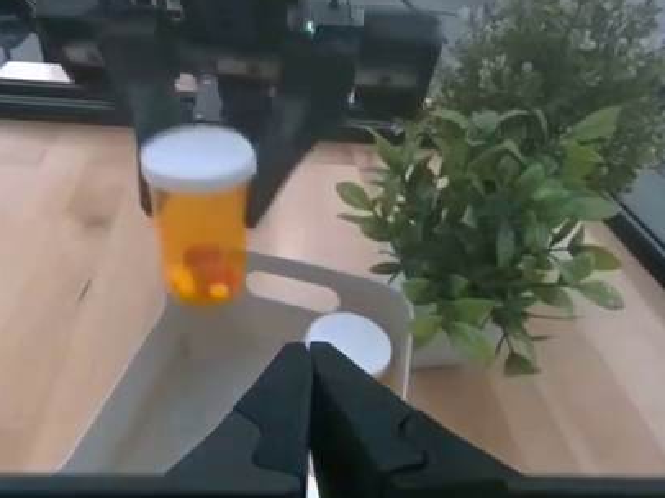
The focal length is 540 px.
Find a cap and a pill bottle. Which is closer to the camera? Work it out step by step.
Cap: pixel (341, 328), depth ≈ 28.9 cm
Pill bottle: pixel (199, 156), depth ≈ 20.5 cm
Depths: 20.5 < 28.9
Answer: pill bottle
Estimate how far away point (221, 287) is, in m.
0.23
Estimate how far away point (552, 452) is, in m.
0.33
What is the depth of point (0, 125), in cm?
62.9
